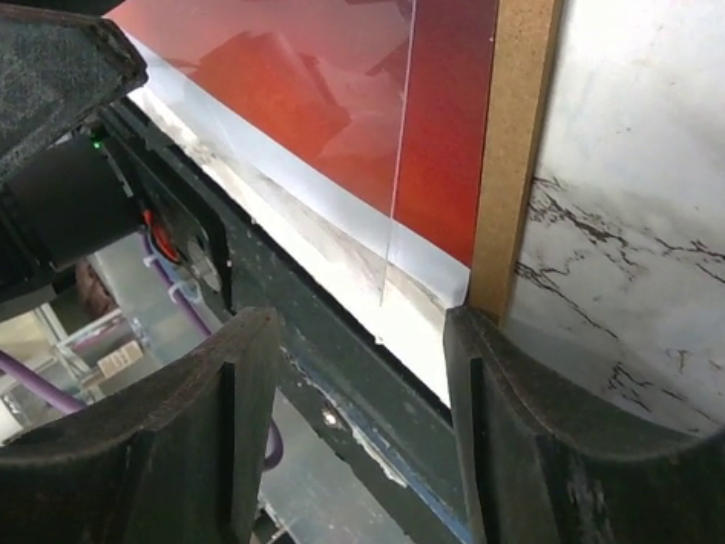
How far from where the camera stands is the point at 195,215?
0.29 meters

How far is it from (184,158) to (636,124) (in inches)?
9.39

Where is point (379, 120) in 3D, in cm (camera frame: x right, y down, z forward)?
(0.4, -3.5, 13.5)

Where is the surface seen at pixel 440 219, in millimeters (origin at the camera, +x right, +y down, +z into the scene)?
(18, -12, 139)

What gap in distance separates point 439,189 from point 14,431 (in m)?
0.73

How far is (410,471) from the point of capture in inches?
10.09

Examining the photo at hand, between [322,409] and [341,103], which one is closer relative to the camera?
[341,103]

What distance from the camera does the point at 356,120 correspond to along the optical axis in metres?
0.14

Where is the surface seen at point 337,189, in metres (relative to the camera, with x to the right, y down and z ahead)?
(-0.007, -0.024, 0.172)

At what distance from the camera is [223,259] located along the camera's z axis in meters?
0.30

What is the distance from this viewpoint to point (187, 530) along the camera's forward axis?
8.3 centimetres

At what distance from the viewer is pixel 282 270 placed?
10.00 inches

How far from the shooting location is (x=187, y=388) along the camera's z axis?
0.306ft

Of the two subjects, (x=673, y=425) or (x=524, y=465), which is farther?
(x=673, y=425)

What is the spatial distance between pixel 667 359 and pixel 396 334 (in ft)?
0.32

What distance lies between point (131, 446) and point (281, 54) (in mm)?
115

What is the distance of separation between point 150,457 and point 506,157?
0.255 feet

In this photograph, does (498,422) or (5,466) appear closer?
(5,466)

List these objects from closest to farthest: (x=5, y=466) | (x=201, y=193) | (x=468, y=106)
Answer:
(x=5, y=466)
(x=468, y=106)
(x=201, y=193)

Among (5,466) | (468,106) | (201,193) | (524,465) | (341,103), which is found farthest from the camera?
(201,193)

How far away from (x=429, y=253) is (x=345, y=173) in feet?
0.11

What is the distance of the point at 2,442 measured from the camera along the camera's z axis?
0.70m

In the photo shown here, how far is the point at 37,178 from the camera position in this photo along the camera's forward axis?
31.1 cm
